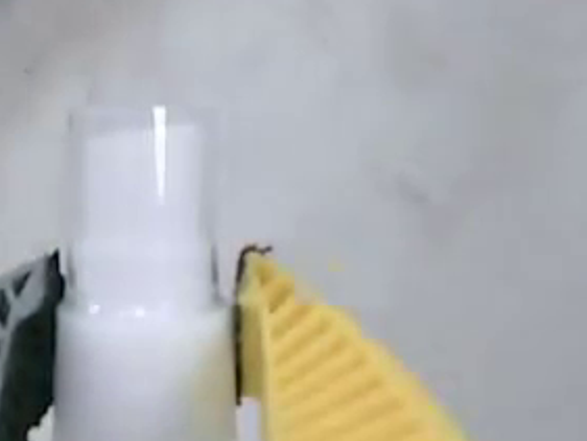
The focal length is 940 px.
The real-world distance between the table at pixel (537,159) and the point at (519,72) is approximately 1 inch.
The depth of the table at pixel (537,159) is 10 inches.
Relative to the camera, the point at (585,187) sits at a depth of 10 inches.
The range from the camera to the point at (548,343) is 10 inches.
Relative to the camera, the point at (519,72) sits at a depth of 10 inches.
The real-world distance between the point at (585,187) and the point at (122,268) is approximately 6 inches.
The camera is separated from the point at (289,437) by 4 inches.
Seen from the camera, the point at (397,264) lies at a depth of 10 inches.
